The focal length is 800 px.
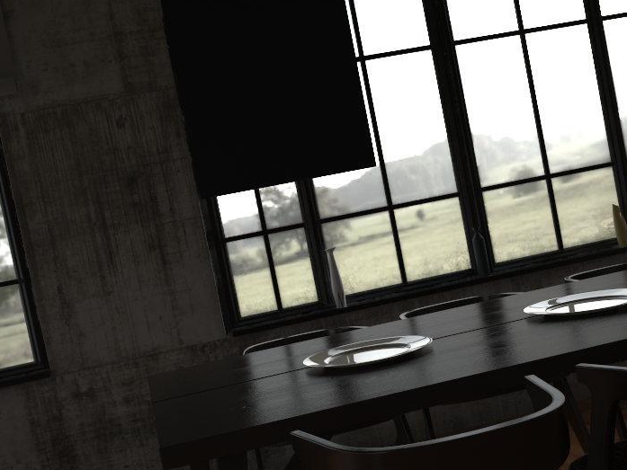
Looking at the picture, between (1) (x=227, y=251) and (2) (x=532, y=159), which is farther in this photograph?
(2) (x=532, y=159)

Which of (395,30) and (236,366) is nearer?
(236,366)

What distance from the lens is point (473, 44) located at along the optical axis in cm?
575

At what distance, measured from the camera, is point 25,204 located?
16.1ft

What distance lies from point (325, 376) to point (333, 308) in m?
2.41

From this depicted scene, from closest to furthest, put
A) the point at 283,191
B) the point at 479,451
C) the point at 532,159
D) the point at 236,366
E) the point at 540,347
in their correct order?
1. the point at 479,451
2. the point at 540,347
3. the point at 236,366
4. the point at 283,191
5. the point at 532,159

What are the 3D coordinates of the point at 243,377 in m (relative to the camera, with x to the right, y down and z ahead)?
(-0.29, 0.59, 3.27)

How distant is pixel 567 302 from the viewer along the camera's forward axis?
363 centimetres

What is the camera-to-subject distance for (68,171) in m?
4.99

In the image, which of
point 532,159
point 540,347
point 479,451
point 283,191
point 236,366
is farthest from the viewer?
point 532,159

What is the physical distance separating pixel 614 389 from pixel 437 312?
186cm

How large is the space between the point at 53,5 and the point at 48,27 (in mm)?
142

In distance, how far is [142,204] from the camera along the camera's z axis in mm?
5086

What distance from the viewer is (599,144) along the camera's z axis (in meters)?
5.94

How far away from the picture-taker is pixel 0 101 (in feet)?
16.1

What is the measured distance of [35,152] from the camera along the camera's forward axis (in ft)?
16.2

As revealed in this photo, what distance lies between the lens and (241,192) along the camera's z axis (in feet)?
17.5

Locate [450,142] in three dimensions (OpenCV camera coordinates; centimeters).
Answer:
(95, -64, 568)

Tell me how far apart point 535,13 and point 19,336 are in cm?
420

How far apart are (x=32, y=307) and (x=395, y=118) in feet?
9.00

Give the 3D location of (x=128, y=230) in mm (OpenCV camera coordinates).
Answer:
(-1189, -30, 5061)

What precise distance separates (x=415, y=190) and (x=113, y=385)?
2.44 meters

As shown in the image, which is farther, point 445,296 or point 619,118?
point 619,118
